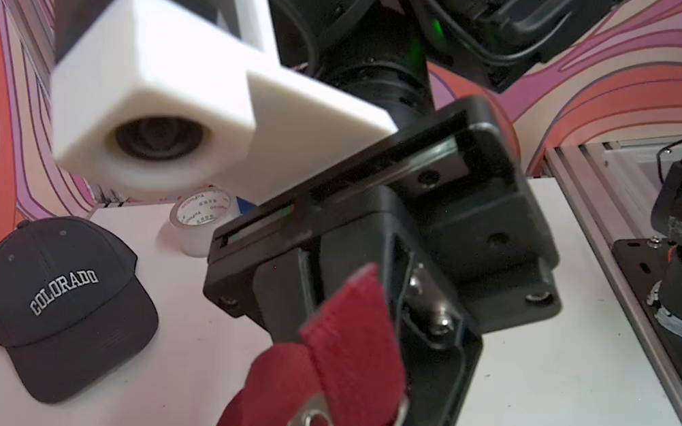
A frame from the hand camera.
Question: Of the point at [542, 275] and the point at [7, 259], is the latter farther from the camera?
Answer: Yes.

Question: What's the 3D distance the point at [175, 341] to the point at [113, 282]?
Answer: 11.1 centimetres.

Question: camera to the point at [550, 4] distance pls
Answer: 19.5 centimetres.

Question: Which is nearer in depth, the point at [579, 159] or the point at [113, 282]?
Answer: The point at [113, 282].

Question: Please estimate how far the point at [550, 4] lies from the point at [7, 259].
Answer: 55.0 centimetres.

